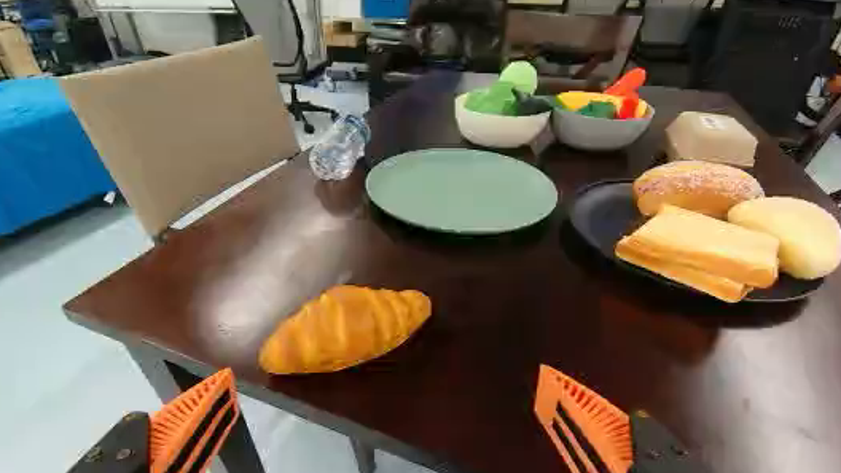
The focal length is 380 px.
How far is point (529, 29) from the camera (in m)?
1.191
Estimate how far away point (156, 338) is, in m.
0.323
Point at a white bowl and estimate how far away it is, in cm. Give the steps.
Location: (492, 131)
Edge pixels: (456, 116), (537, 135)
Span in pixels = sqrt((537 - 456)^2 + (135 - 116)^2) = 83 px
Physical span: about 13.9 cm
Depth = focal length * physical span / span in pixels = 380 * 13.9 / 83 = 63.6 cm
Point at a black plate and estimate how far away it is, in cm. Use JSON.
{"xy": [602, 211], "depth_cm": 48.4}
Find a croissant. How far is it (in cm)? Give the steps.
Location: (348, 327)
Edge pixels: (260, 356), (425, 297)
Span in pixels = sqrt((425 - 260)^2 + (356 - 297)^2) = 175 px
Physical span: about 13.9 cm
Depth = focal length * physical span / span in pixels = 380 * 13.9 / 175 = 30.2 cm
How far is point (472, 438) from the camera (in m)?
0.256
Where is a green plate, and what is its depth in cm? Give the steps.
Location: (440, 190)
Edge pixels: (367, 191), (556, 191)
Span in pixels = 556 - 367 = 189 px
Physical span: about 25.3 cm
Depth = focal length * physical span / span in pixels = 380 * 25.3 / 189 = 50.9 cm
